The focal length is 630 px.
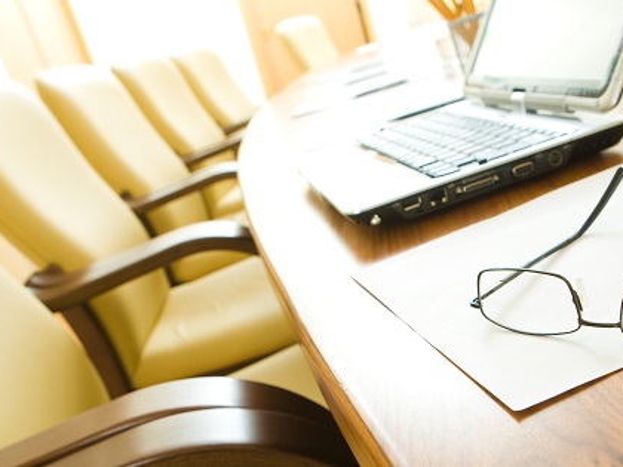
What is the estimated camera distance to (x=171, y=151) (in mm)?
2027

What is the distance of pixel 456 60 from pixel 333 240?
2.90 feet

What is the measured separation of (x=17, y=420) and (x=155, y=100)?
1617 mm

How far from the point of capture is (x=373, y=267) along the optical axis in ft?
1.81

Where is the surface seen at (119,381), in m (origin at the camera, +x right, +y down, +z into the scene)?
(-0.32, 0.25, 1.08)

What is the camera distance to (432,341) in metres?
0.41

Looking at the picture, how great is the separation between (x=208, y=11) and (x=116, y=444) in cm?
397

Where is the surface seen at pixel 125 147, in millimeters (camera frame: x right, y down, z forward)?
(-483, -224, 1677)

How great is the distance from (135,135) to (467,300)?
1522 millimetres

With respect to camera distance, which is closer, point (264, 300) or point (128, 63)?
point (264, 300)

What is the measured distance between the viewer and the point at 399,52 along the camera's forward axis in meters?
2.16

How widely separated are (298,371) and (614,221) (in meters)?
0.59

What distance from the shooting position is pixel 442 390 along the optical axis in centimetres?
37

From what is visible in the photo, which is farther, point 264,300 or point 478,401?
point 264,300

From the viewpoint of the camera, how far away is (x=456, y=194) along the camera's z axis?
0.63 metres

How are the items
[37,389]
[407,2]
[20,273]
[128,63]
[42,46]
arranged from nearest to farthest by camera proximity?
[37,389]
[128,63]
[20,273]
[42,46]
[407,2]

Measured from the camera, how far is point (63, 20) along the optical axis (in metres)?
3.90

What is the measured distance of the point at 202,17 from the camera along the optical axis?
4136mm

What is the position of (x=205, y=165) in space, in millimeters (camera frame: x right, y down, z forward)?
(-382, -247, 2316)

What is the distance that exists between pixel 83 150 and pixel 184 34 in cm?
276

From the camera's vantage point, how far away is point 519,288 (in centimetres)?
44

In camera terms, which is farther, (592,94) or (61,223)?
(61,223)

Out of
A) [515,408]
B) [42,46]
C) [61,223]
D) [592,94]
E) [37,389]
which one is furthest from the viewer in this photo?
[42,46]
